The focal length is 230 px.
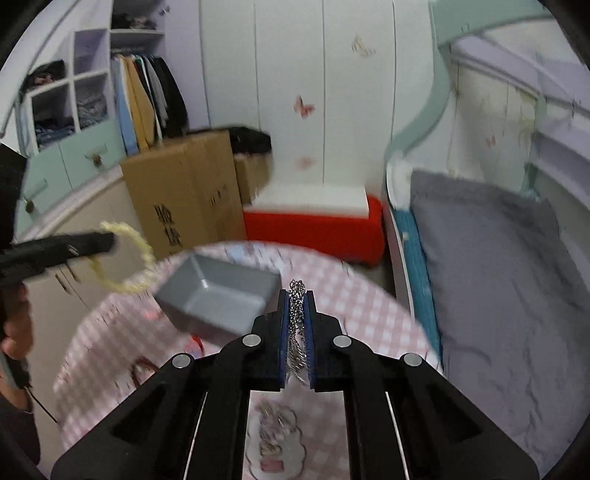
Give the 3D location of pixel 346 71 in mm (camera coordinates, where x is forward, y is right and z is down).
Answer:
(976, 286, -928)

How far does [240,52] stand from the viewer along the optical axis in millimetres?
990

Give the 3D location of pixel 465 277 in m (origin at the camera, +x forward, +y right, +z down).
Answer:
(0.569, 0.547, 0.117)

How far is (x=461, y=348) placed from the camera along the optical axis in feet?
1.35

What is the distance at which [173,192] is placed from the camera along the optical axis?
804 millimetres

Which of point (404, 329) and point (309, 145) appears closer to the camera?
point (404, 329)

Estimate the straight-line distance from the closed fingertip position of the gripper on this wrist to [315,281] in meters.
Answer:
0.22

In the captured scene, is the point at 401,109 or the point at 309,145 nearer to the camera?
the point at 401,109

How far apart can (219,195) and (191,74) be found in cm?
90.1

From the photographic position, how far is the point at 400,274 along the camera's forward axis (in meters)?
0.82

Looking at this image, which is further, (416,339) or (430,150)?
(430,150)

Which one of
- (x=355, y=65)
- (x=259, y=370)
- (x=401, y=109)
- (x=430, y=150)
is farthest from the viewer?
(x=430, y=150)

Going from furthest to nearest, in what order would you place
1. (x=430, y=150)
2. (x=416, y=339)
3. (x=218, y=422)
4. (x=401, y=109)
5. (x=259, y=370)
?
(x=430, y=150), (x=401, y=109), (x=416, y=339), (x=259, y=370), (x=218, y=422)

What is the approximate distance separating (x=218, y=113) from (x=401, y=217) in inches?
48.85

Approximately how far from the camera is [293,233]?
1247mm

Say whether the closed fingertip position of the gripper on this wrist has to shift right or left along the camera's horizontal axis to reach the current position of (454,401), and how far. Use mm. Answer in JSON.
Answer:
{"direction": "right", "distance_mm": 47}

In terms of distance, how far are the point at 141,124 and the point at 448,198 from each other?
5.195 ft

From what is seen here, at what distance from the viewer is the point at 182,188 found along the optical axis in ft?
2.57

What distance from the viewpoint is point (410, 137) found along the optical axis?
3.586 ft

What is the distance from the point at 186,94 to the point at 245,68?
1.340ft

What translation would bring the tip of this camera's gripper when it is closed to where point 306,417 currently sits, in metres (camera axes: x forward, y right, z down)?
(0.055, 0.012, 0.146)

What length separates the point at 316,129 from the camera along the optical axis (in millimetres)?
1225

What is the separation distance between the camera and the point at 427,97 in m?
0.94

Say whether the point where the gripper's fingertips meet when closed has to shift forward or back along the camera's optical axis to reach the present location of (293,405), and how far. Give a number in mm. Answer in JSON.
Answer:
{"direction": "forward", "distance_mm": 67}

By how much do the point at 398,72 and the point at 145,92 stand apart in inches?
53.88

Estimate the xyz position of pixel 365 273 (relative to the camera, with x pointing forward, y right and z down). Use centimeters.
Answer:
(128.8, 42.3, 19.1)

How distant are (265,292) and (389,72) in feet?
4.24
